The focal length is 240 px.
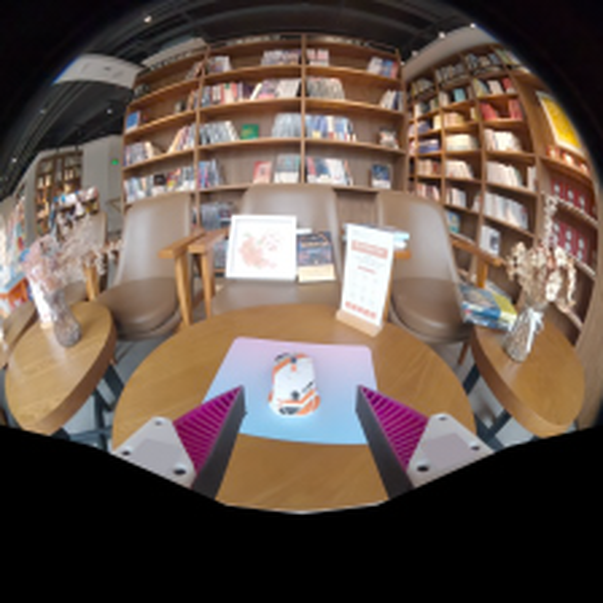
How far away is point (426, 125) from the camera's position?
232.6 cm

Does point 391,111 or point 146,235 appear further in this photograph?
point 391,111

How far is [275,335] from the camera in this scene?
18.47 inches

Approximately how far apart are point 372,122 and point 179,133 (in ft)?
5.636

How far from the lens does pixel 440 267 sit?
41.83 inches

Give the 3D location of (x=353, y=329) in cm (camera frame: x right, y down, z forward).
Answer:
(11.1, 6.2, 49.0)

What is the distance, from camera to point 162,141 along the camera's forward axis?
1.544 metres

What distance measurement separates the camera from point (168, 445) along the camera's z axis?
7.3 centimetres

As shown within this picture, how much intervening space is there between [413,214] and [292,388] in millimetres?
1089

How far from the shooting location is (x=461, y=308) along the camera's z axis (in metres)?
0.537

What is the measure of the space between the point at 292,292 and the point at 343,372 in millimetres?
511

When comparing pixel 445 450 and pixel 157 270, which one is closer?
pixel 445 450

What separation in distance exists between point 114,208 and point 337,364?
623.4cm

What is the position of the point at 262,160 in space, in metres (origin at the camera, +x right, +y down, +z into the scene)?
(-0.345, -1.230, 1.784)

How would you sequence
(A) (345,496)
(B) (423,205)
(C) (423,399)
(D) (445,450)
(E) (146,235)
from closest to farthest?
(D) (445,450), (A) (345,496), (C) (423,399), (E) (146,235), (B) (423,205)

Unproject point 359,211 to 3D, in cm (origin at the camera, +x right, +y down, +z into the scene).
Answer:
(53.1, -82.4, 202.6)

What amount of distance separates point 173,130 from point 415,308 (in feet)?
7.917

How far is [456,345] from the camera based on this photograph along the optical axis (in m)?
1.258

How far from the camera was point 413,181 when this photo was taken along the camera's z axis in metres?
3.214

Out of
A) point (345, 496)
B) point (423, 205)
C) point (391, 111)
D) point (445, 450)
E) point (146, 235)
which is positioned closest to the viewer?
point (445, 450)

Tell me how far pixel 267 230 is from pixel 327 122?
1226 millimetres

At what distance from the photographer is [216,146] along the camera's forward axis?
4.941ft

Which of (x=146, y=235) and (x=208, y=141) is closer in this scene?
(x=146, y=235)
